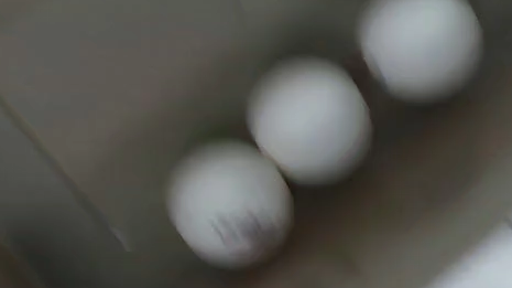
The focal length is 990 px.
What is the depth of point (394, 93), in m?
0.348
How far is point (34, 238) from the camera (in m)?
0.342
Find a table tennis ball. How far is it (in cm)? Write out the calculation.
Location: (311, 118)
Opposite edges: (267, 74), (356, 166)
Apparent size = sqrt((356 - 267)**2 + (166 - 74)**2) = 128 px
Actual size ~ 4.5 cm
Distance = focal length * actual size / apparent size = 990 * 4.5 / 128 = 34.8 cm
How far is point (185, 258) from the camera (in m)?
0.343
